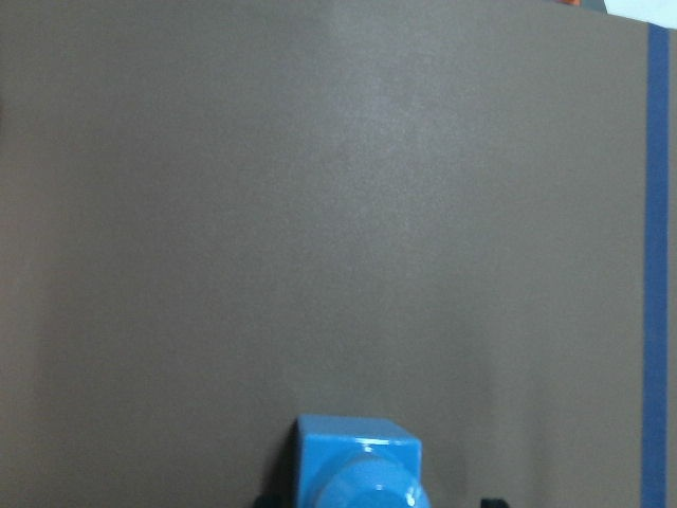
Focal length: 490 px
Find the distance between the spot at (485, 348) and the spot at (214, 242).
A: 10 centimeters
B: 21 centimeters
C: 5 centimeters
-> A: 10 centimeters
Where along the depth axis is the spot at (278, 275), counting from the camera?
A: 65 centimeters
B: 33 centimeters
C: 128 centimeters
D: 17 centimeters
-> D: 17 centimeters
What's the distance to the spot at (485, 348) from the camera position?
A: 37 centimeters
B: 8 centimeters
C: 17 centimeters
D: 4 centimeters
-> C: 17 centimeters
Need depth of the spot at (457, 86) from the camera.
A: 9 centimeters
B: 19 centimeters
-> B: 19 centimeters
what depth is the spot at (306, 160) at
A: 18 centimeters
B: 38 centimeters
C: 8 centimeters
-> A: 18 centimeters
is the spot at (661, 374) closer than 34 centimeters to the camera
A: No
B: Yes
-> B: Yes
